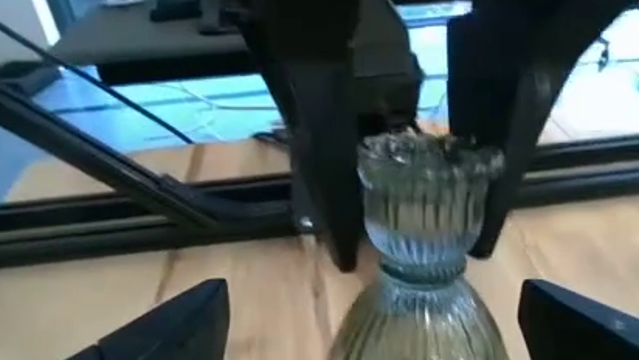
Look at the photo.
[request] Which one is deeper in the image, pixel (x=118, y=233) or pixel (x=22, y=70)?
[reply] Pixel (x=22, y=70)
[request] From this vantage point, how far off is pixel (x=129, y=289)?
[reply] 15.4 inches
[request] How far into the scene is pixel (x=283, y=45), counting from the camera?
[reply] 4.2 inches
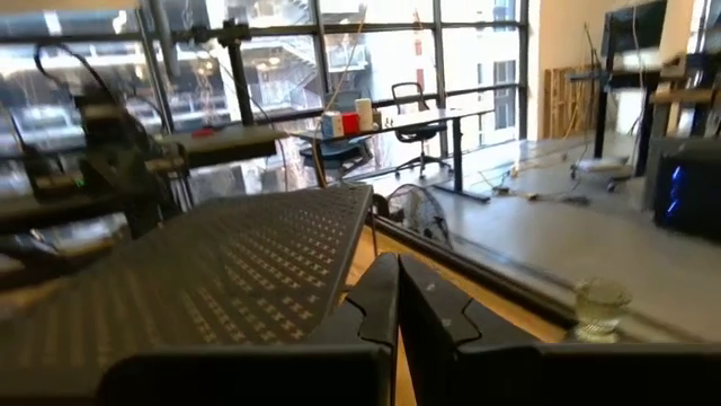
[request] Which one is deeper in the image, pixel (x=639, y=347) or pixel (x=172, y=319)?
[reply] Pixel (x=172, y=319)
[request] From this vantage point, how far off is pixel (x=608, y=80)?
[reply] 117.3 inches
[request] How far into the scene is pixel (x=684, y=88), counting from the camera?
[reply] 102.2 inches
